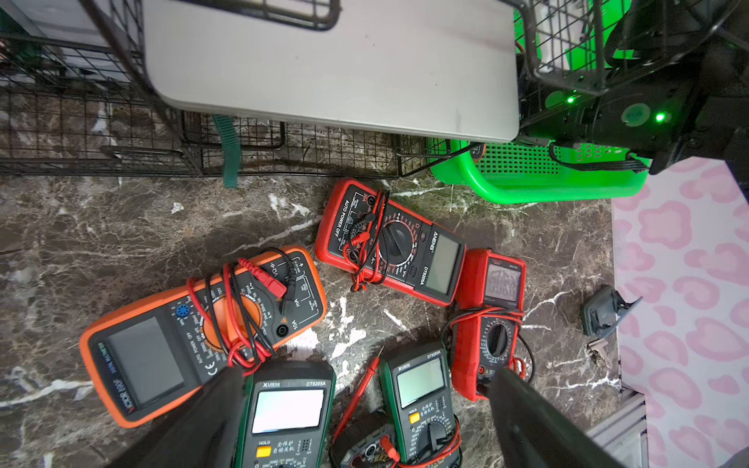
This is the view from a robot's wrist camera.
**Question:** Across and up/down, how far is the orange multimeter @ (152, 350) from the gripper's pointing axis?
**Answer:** left by 160 millimeters; down by 74 millimeters

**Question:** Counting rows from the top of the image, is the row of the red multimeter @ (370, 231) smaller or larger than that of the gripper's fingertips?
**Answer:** smaller

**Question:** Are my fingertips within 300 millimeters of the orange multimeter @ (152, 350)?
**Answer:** yes

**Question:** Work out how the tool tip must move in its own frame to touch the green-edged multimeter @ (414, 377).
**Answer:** right by 58 millimeters; down by 192 millimeters; forward by 140 millimeters

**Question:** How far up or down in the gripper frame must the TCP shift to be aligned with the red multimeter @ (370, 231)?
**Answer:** down by 33 millimeters

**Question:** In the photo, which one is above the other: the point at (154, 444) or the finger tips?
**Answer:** the finger tips

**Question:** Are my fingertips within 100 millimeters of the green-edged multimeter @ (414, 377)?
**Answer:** no

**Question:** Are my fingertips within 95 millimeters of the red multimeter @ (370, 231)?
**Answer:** no

